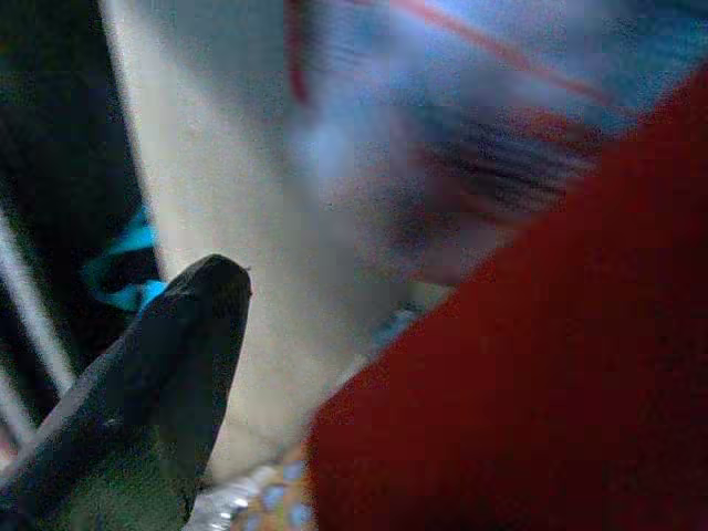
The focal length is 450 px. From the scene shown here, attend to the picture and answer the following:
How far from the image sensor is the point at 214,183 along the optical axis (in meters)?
0.390

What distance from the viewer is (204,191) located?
0.387 metres

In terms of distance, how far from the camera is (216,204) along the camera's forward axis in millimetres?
400

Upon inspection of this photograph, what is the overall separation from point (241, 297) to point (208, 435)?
0.096 ft

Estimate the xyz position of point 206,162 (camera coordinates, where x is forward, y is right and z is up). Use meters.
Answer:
(0.378, -0.125, 0.083)

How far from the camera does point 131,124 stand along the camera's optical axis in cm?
33.3

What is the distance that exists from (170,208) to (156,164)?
40mm

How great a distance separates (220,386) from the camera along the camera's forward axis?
3.14 inches

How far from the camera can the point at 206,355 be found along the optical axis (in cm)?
7.1

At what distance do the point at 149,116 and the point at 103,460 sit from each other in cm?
33.5

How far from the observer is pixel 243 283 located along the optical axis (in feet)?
0.324

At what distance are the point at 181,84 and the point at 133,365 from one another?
0.332 m

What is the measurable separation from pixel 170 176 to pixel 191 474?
0.332m

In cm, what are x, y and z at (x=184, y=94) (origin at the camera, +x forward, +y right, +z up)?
(34.5, -13.1, 12.8)

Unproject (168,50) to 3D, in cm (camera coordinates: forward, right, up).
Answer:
(32.5, -13.5, 15.3)

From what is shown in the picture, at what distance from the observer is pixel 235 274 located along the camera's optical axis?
93 millimetres

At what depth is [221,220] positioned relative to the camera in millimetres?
411
